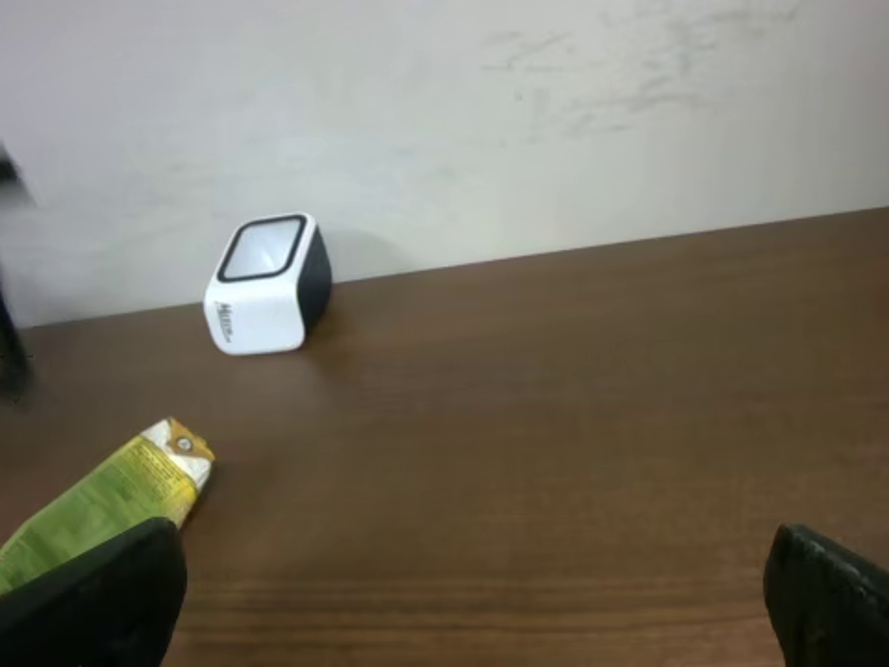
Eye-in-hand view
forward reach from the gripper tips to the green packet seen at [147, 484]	197 mm
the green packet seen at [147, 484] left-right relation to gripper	left
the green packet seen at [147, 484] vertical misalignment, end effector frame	down 147 mm
